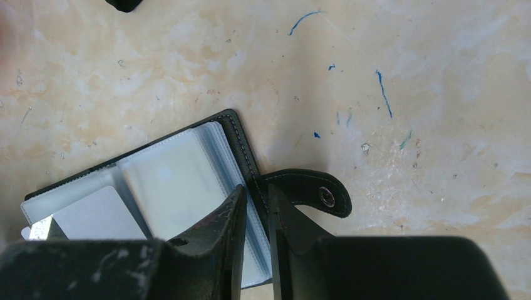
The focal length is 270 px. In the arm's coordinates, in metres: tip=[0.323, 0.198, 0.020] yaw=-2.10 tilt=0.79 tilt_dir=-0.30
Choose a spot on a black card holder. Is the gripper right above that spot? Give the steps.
Black card holder: at (312, 187)
Going straight down, the gripper lands at: (259, 188)
Error right in the picture ~ 0.029 m
Error up in the picture ~ 0.002 m
Picture right, in the arm's axes = (cos(yaw), sin(yaw)) = (cos(-2.10), sin(-2.10)) = (-0.505, -0.863)
Picture up, in the arm's axes = (-sin(yaw), cos(yaw)) = (0.863, -0.505)
Move = error right * picture right + error up * picture up = 0.029 * (-0.505, -0.863) + 0.002 * (0.863, -0.505) = (-0.013, -0.026) m
Goal = tip + move = (0.323, 0.198) + (-0.013, -0.026) = (0.310, 0.172) m
Distance to move = sqrt((-0.013)**2 + (-0.026)**2) = 0.029 m
Lined up (within 0.02 m)? 0.029 >= 0.02, so no
